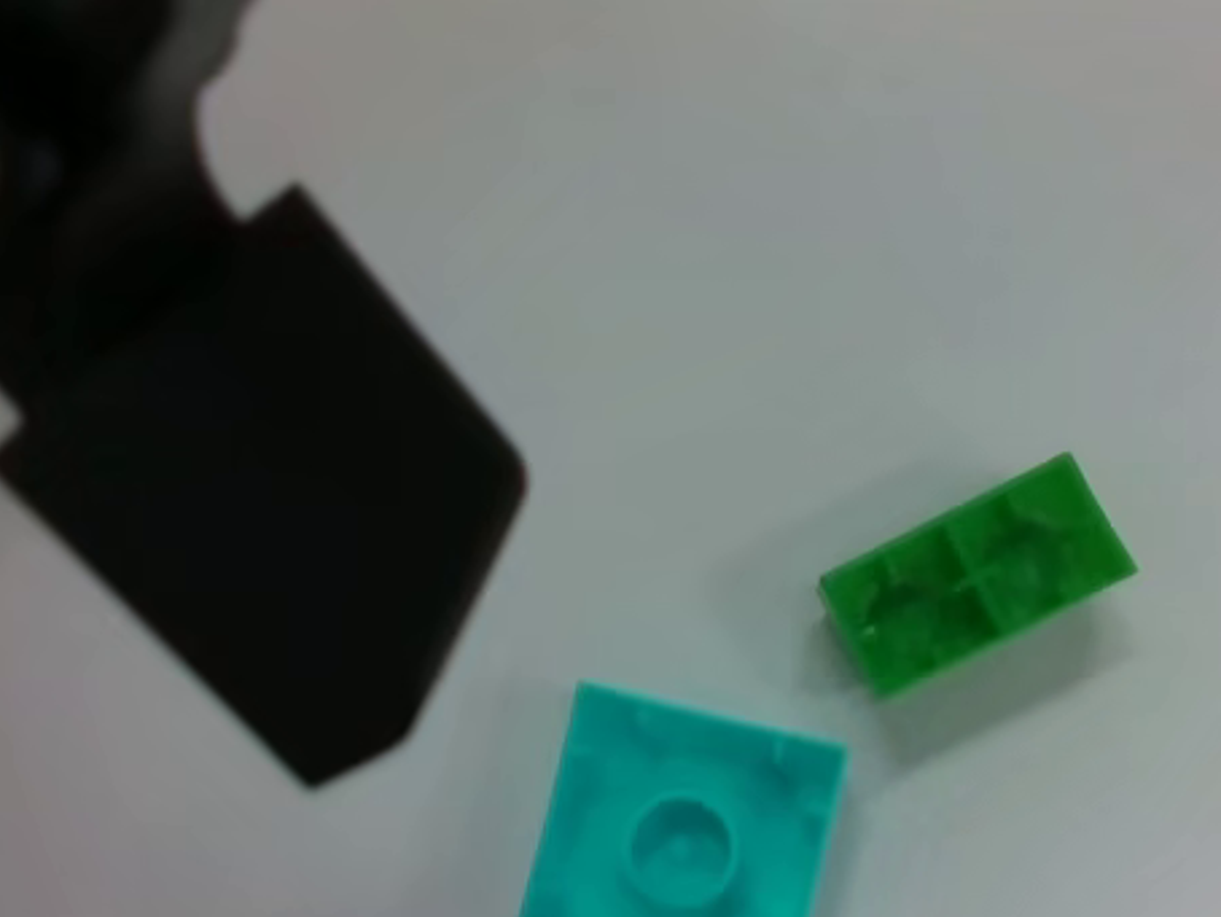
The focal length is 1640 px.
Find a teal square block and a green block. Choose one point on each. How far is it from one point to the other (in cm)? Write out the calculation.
Teal square block: pixel (689, 821), depth ≈ 18.8 cm
Green block: pixel (1031, 547), depth ≈ 18.6 cm
Difference across the image ≈ 5.0 cm
Depth difference = 18.8 - 18.6 = 0.2 cm
Straight-line distance = √(difference across the image² + depth difference²) = √(5.0² + 0.2²) = 5.0 cm
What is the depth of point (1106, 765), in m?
0.19
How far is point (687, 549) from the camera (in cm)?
19.8
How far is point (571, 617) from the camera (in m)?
0.20
